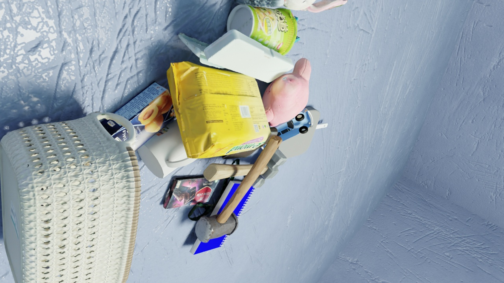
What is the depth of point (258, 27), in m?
0.633
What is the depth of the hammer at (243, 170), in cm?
87.0
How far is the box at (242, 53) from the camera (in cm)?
64.0
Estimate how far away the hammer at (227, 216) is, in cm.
79.9
